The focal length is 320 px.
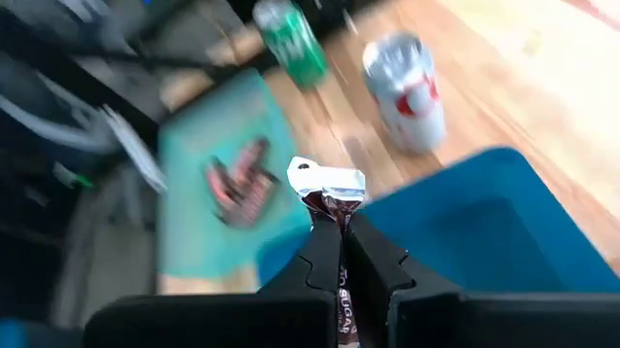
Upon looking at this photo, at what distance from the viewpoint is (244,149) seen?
1.589 feet

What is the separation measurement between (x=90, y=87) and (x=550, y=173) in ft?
2.07

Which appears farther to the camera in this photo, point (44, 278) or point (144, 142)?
point (44, 278)

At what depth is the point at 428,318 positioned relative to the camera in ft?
0.14

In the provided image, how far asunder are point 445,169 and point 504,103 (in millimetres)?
146

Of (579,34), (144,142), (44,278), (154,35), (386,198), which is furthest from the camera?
(44,278)

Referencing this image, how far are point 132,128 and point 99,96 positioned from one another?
2.82 inches

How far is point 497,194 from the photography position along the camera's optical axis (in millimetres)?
295

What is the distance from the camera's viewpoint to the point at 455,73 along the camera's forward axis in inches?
15.42

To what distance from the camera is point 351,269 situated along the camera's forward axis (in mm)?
89

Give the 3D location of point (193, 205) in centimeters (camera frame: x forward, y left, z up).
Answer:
(48.4, 17.8, -4.8)

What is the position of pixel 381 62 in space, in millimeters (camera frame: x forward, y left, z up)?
(285, -65, 101)

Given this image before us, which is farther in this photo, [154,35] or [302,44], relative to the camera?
[154,35]

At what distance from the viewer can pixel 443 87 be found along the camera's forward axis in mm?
390

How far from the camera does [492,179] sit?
279 mm

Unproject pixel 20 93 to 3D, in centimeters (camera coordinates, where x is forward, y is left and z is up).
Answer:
(141.6, 128.4, 35.7)

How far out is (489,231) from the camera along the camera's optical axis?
289mm

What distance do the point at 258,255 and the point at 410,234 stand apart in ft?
0.51

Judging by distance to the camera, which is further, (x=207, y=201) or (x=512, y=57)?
(x=207, y=201)

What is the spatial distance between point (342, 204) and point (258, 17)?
0.41 metres

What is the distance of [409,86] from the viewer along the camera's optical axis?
27.6 centimetres

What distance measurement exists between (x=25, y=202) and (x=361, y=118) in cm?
238.5

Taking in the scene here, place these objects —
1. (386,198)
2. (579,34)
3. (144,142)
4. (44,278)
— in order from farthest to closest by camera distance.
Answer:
(44,278), (144,142), (579,34), (386,198)
